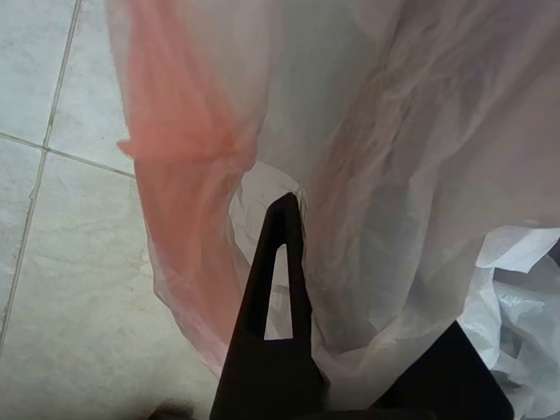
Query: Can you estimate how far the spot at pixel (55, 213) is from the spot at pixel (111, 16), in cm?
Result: 16.3 cm.
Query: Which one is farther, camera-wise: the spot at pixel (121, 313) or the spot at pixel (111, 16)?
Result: The spot at pixel (121, 313).
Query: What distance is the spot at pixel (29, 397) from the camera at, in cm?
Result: 45.3 cm.
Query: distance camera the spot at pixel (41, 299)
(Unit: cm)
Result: 39.5 cm.
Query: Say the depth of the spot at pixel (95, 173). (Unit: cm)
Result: 34.3 cm.
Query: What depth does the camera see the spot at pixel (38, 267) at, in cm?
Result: 37.7 cm.
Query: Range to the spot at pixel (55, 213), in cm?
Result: 35.5 cm.
